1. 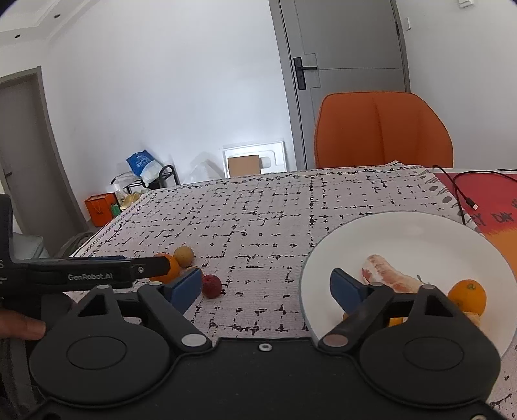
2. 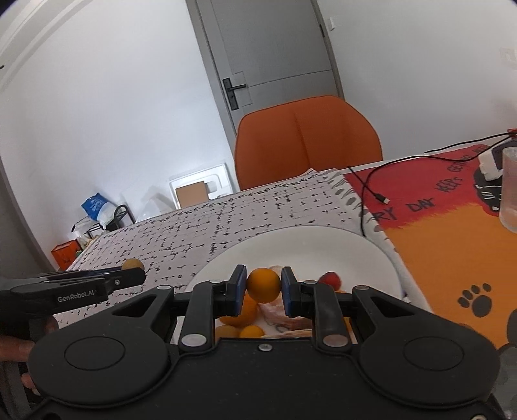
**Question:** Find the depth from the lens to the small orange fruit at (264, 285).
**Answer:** 0.12 metres

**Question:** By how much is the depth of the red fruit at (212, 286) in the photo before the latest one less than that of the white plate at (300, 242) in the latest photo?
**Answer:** 0.04 metres

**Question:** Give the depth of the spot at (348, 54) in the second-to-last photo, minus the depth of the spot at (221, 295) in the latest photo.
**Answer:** 1.19 metres

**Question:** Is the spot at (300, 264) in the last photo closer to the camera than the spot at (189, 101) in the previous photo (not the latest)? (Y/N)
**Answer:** Y

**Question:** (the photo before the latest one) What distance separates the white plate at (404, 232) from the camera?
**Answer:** 0.23 metres

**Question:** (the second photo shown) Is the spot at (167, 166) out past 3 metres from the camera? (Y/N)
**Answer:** N

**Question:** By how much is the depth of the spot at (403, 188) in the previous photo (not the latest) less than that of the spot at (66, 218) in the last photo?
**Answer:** 1.47 metres

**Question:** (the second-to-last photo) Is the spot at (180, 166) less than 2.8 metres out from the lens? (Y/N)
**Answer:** Y

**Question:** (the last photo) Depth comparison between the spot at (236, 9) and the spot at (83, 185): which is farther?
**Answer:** the spot at (83, 185)

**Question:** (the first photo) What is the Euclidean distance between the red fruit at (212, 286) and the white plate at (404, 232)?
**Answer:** 0.21 metres

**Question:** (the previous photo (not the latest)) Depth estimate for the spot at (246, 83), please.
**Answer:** 1.52 metres

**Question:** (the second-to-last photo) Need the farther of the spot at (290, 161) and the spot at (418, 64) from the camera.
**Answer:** the spot at (290, 161)

